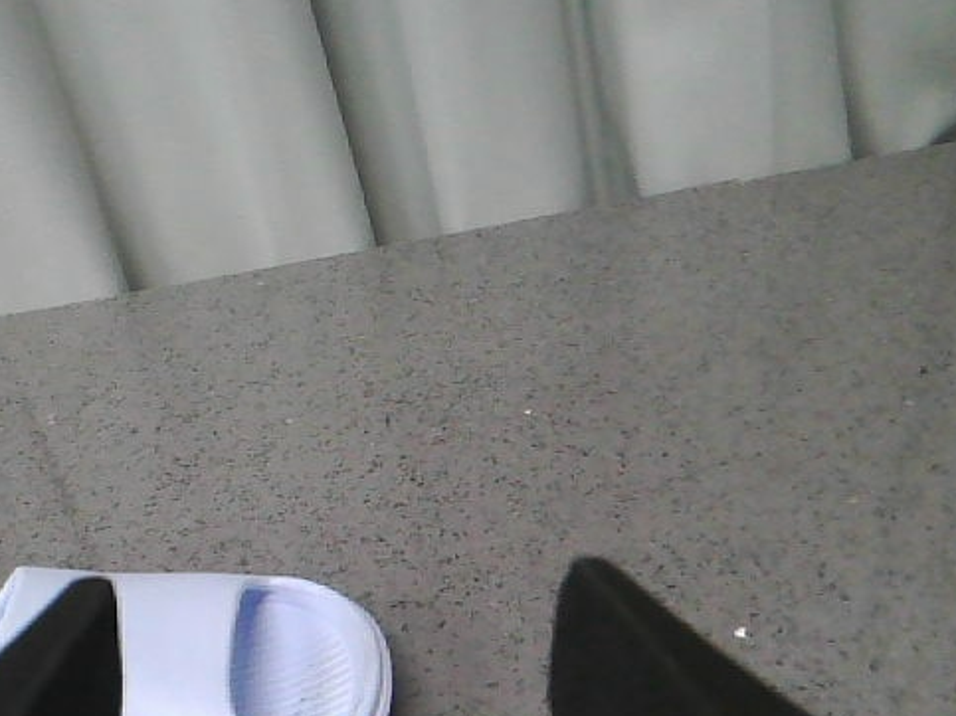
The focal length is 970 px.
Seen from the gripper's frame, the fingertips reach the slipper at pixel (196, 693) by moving 42 millimeters to the left, 124 millimeters down and 146 millimeters forward.
